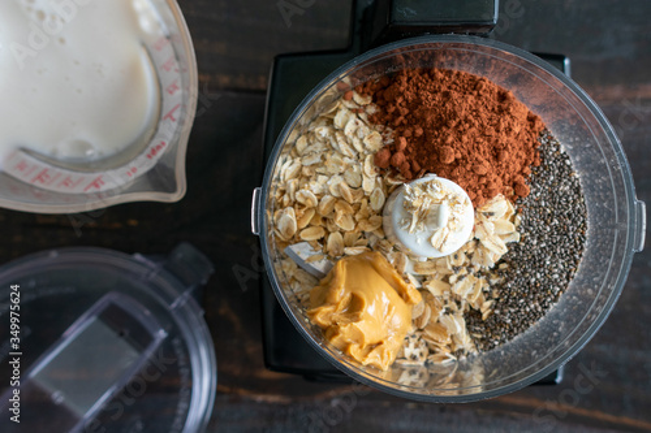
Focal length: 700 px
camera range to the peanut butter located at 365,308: 32.5 cm.
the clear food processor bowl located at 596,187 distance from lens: 35.5 cm.
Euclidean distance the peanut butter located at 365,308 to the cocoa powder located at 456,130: 9.4 cm.
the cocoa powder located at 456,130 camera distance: 32.9 cm.
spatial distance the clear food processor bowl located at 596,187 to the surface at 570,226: 2.4 cm.
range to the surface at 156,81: 37.5 cm.
